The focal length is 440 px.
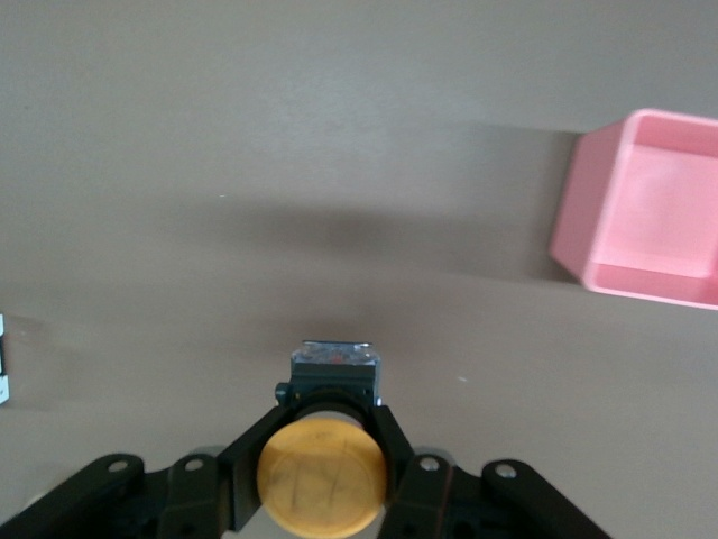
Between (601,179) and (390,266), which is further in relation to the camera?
(390,266)

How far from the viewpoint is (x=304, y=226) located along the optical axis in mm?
324

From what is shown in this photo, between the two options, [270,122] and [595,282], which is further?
[270,122]

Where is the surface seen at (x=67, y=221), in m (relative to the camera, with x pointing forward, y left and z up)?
(0.319, 0.218, 0.037)

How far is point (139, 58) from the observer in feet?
0.969

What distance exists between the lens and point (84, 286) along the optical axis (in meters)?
0.331

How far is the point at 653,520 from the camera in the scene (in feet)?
1.286

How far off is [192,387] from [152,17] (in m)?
0.273

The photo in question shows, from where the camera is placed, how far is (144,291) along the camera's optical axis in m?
0.332

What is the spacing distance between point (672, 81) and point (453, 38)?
0.160 meters

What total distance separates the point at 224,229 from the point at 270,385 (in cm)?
13.1

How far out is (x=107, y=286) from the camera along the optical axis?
0.331 metres

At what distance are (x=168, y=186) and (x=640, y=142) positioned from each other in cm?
34.0

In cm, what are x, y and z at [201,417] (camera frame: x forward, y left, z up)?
(35.8, 13.3, -12.1)

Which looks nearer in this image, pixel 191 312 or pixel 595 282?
pixel 595 282

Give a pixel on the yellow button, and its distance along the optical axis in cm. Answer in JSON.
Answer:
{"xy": [321, 478], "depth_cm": 12.1}

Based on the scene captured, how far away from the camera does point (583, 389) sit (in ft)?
1.183

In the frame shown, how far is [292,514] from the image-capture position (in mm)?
122
